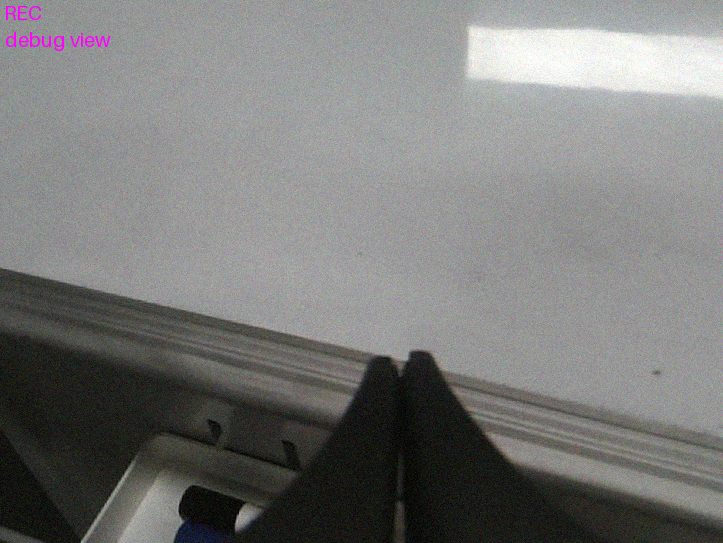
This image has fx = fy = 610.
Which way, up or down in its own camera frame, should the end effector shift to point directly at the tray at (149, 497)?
Down
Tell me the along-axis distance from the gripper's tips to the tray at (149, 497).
Approximately 13.8 cm
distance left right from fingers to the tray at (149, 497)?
Left by 12.2 cm
